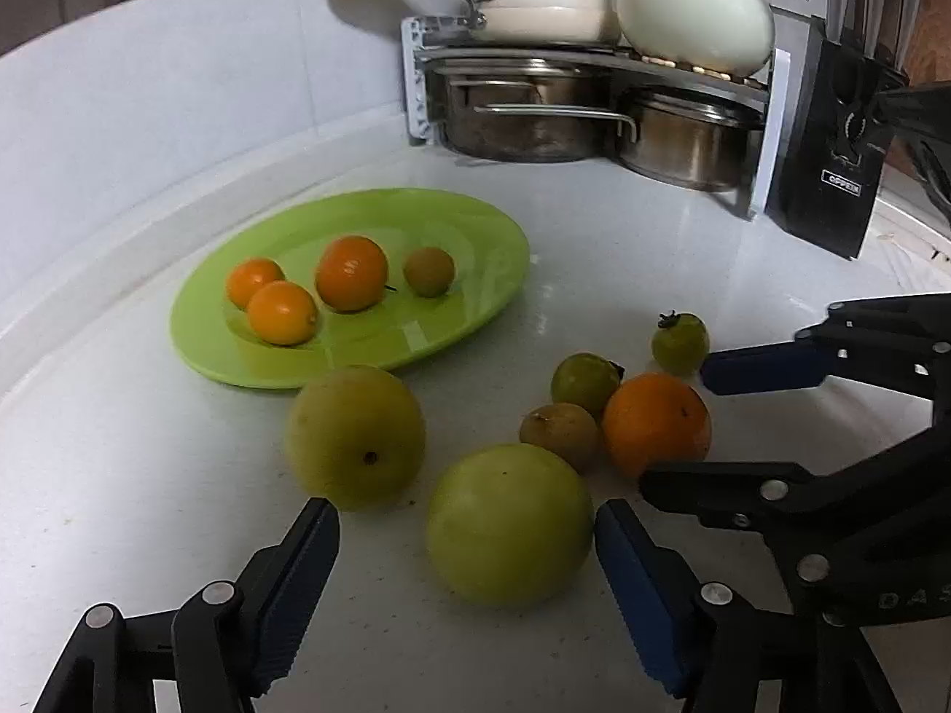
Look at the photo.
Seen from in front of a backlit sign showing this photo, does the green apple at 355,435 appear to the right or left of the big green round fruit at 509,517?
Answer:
left
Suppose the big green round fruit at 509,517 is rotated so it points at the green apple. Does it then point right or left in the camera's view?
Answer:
left
